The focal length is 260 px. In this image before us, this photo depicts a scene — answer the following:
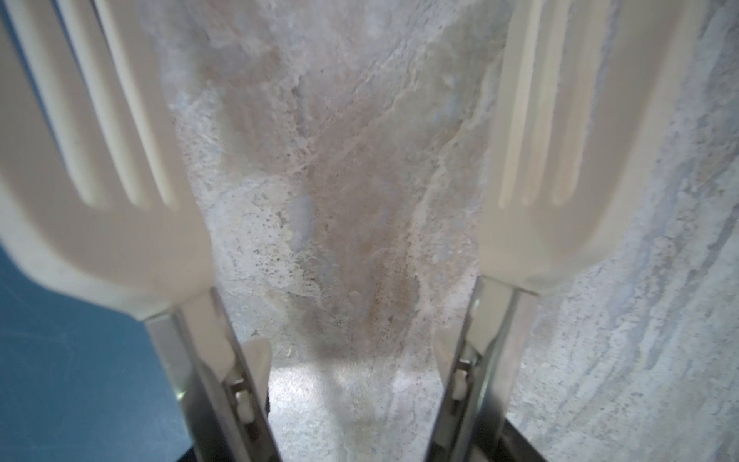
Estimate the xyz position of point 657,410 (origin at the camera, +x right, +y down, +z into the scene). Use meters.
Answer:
(0.139, 0.069, 0.119)

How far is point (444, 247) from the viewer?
0.334ft

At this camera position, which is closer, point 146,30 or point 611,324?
point 146,30

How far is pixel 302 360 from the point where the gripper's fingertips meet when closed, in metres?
0.03

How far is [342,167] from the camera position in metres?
0.10

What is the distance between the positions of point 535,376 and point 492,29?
0.13 metres

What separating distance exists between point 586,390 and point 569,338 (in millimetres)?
26

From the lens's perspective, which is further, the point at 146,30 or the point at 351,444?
the point at 351,444

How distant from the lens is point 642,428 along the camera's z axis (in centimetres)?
12.0

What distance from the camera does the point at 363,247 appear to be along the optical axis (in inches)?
3.96

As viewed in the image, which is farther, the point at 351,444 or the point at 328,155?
the point at 351,444

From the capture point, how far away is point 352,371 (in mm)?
109

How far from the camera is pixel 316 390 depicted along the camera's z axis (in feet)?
0.36

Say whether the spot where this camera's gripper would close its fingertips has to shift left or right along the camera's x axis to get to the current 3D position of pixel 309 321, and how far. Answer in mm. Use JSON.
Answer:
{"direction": "left", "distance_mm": 18}

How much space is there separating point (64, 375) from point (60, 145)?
0.335 feet

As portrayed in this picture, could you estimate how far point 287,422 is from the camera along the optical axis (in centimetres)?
11.2

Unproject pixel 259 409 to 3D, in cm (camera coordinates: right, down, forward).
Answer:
(-2.5, 3.9, 6.8)

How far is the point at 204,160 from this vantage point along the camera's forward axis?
9.3cm

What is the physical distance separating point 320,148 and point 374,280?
0.05 metres

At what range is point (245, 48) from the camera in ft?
0.29

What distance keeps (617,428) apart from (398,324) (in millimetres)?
115

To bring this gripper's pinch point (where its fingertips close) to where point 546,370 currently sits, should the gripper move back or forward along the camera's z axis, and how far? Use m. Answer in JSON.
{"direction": "forward", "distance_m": 0.019}

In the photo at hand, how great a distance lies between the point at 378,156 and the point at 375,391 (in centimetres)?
9.0

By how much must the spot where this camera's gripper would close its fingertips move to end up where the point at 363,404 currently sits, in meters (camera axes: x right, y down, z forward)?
(0.004, 0.012, 0.018)

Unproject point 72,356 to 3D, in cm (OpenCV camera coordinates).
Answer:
(-10.8, 3.8, 9.8)
